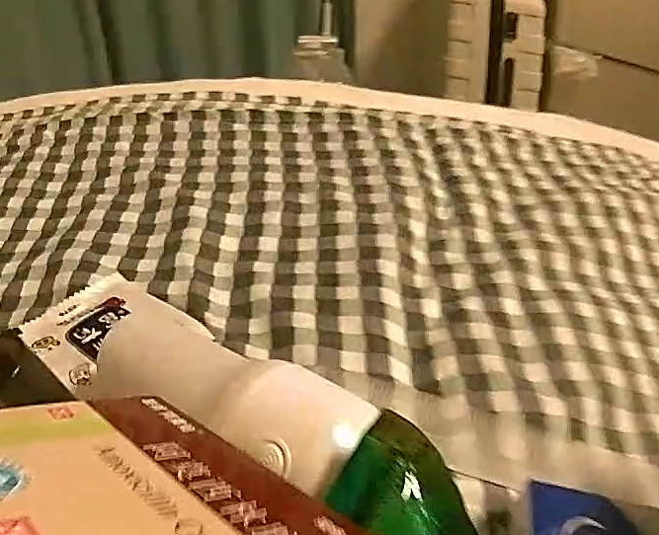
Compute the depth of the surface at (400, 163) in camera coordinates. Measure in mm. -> 363
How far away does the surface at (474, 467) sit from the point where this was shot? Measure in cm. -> 18.9
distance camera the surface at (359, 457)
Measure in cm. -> 13.4
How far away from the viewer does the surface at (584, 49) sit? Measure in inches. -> 59.8
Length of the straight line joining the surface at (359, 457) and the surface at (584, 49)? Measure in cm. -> 169.9
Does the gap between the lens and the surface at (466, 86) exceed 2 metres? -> No
